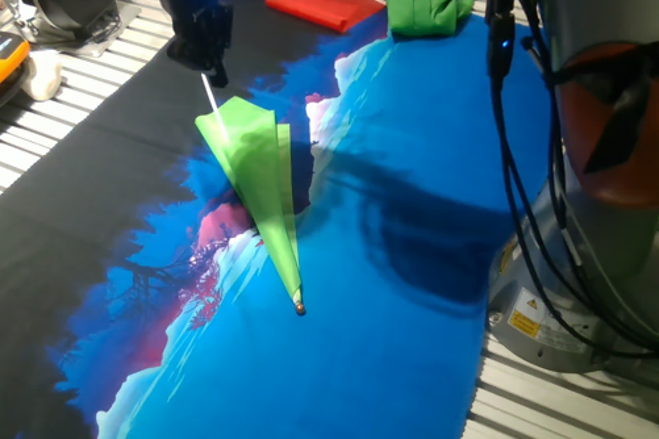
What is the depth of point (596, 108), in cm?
48.6
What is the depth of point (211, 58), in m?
0.79
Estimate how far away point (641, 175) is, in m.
0.48
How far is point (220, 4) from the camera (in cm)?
79.5
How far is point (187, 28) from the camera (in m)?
0.74
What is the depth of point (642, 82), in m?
0.46
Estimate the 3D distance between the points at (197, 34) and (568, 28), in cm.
44.2
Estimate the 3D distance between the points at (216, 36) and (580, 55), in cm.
45.7
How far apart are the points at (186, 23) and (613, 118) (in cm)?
48.6
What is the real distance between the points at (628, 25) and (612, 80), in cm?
4.2
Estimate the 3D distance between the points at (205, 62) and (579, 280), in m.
0.52
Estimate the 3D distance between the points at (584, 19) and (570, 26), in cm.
1.4
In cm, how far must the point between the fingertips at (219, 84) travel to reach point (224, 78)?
1.3
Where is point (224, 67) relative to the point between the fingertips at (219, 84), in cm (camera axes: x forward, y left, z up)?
-1.6, -0.9, 2.0
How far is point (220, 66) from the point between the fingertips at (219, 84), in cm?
2.9
